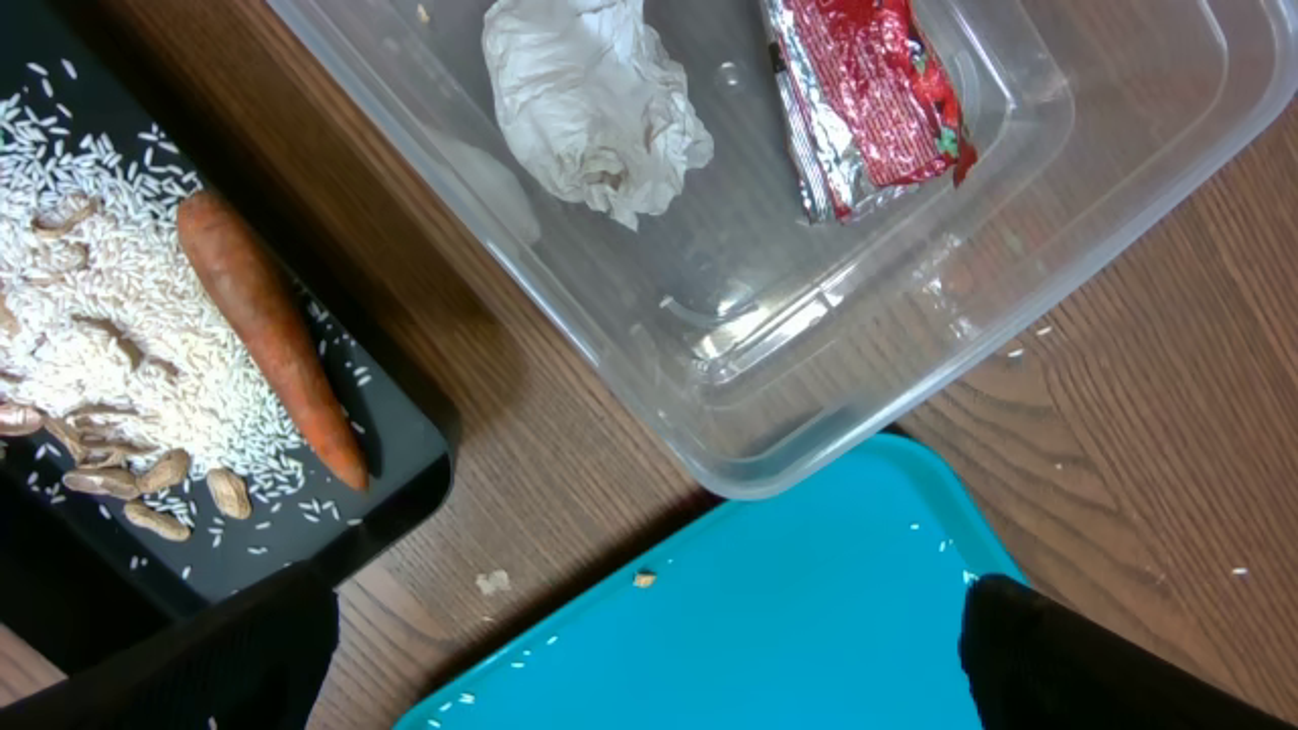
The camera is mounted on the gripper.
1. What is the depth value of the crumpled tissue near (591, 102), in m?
Roughly 0.212 meters.
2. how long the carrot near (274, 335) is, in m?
0.116 meters, roughly.
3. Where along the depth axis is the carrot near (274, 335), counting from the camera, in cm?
Somewhere near 24.5 centimeters.
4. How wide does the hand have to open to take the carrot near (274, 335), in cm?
Close to 2.2 centimeters.
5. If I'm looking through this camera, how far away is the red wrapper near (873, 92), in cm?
Approximately 21.8 centimeters.
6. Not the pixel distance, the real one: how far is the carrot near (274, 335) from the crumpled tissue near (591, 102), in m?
About 0.146 meters.
